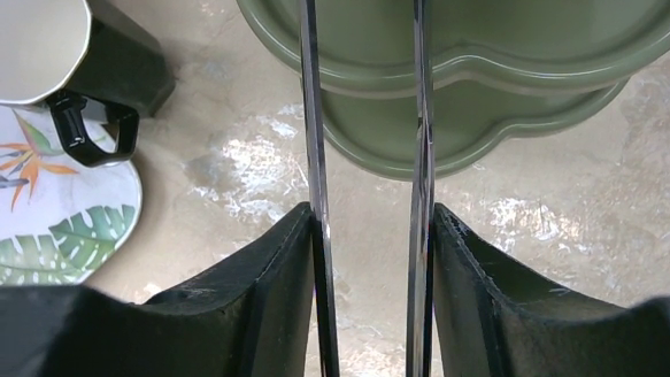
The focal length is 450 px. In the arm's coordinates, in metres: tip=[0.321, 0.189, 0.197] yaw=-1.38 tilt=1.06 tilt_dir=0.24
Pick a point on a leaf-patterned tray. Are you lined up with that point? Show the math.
Leaf-patterned tray: at (67, 214)
Spot straight below the gripper: (398, 227)
Error right in the image ≈ -0.250 m
Error up in the image ≈ 0.010 m
Image right, in the arm's axes = (cos(yaw), sin(yaw)) = (cos(-1.38), sin(-1.38)) = (0.190, -0.982)
Image up, in the arm's axes = (-sin(yaw), cos(yaw)) = (0.982, 0.190)
Move = error right × image right + error up × image up = -0.250 × (0.190, -0.982) + 0.010 × (0.982, 0.190) = (-0.038, 0.247) m
Goal = tip + move = (0.321, 0.189) + (-0.038, 0.247) = (0.283, 0.436) m
Distance to move = √((-0.038)² + 0.247²) = 0.250 m
Lined up (within 0.02 m)? 0.250 ≥ 0.02, so no
